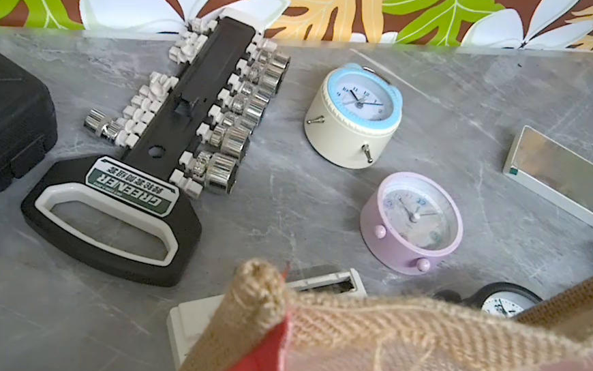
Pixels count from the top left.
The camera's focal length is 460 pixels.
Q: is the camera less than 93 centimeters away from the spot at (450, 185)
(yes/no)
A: yes
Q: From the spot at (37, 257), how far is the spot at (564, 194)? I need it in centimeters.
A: roughly 52.1 centimeters
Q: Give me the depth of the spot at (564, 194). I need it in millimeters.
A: roughly 520 millimeters
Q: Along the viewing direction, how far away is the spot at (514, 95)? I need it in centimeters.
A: roughly 63.1 centimeters
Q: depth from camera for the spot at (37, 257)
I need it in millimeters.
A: roughly 321 millimeters
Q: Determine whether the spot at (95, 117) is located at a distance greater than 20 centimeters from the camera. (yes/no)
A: yes
